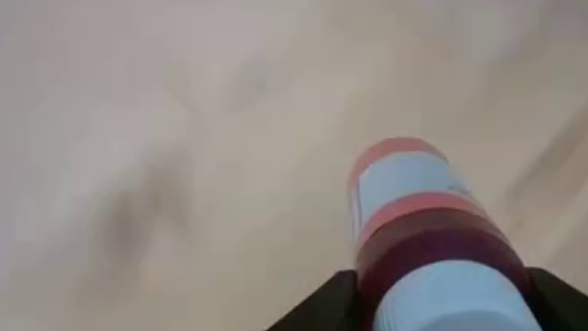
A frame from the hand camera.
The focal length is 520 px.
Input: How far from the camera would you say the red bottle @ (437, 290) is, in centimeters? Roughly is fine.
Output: 8 centimeters.
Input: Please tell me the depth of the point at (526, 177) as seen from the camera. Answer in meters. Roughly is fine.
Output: 0.29 meters.
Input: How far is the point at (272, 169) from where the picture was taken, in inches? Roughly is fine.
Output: 11 inches.
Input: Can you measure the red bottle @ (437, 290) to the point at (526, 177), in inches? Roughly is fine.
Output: 10 inches.
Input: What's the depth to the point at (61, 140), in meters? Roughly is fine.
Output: 0.26 meters.
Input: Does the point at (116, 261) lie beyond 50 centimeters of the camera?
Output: No.
